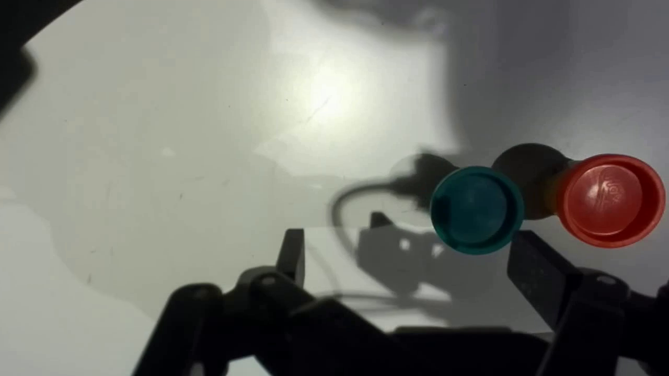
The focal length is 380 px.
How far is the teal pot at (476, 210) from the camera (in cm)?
20.8
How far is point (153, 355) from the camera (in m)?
0.09
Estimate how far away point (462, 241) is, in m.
0.23
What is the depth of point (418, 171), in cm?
27.3
